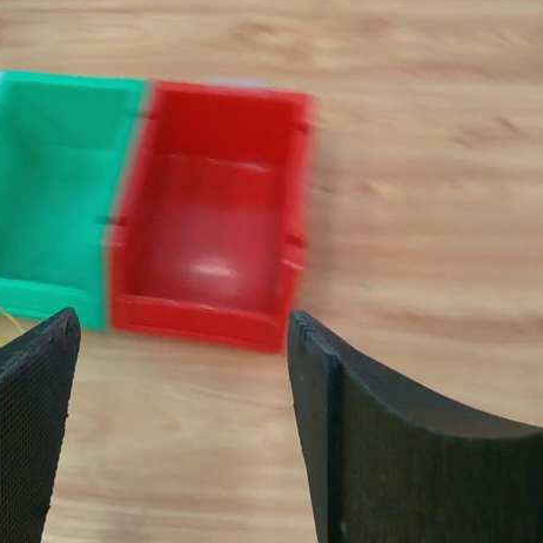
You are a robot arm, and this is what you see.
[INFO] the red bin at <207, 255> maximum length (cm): 18
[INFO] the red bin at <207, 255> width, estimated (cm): 12
